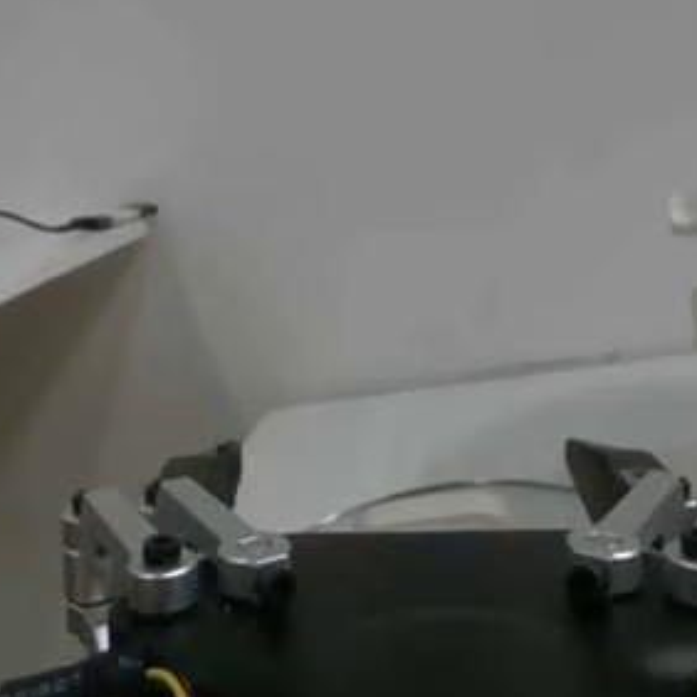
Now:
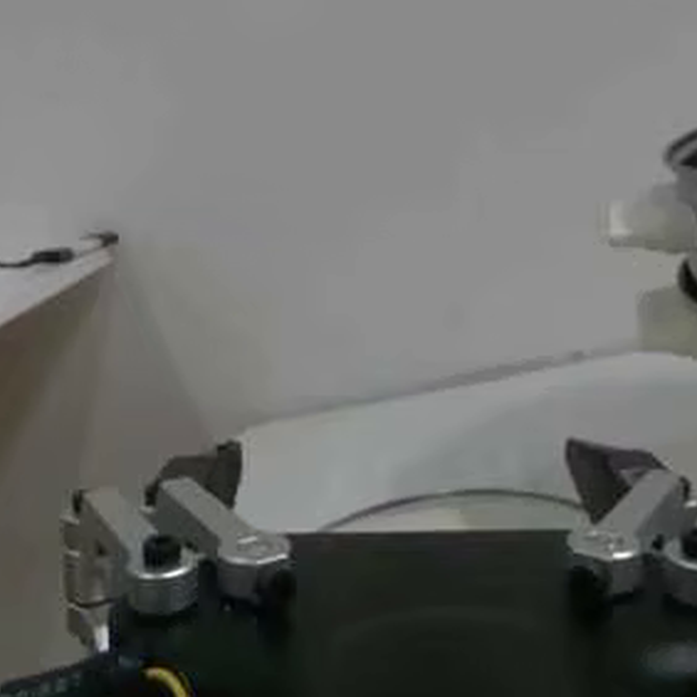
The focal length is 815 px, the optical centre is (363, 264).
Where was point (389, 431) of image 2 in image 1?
[418, 418]
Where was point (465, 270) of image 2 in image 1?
[504, 262]
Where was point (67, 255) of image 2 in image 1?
[106, 223]
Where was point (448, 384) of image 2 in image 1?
[479, 376]
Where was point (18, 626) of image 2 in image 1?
[32, 592]
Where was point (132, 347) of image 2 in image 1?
[163, 319]
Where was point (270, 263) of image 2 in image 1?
[307, 243]
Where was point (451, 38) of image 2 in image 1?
[505, 24]
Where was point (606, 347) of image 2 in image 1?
[643, 348]
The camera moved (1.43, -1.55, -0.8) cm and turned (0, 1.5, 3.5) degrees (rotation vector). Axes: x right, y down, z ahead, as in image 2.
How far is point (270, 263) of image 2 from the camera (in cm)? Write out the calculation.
In image 1: (307, 243)
Lens distortion: small
With the camera's turn undone = (307, 243) rotated by (0, -1.5, -3.5) degrees = (284, 247)
Shift in y = 247 - 263 = -16 px
Pixels from centre = 247 - 264 = -17 px
Depth = (focal length · move down - pixels from centre · move ahead) / shift = (815 · (-1.55) - (-17) · (-0.8)) / (-16) = (-1263.25 - 13.6) / (-16) = -1276.85 / (-16) = 79.8 cm
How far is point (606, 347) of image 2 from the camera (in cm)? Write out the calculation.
In image 1: (643, 348)
Lens distortion: small
With the camera's turn undone = (643, 348) rotated by (0, -1.5, -3.5) degrees = (624, 331)
Shift in x = 624 - 606 = 18 px
Pixels from centre = 624 - 363 = 261 px
Depth = (focal length · move right - pixels from centre · move ahead) / shift = (815 · 1.43 - 261 · (-0.8)) / 18 = (1165.45 - (-208.8)) / 18 = 1374.25 / 18 = 76.3 cm
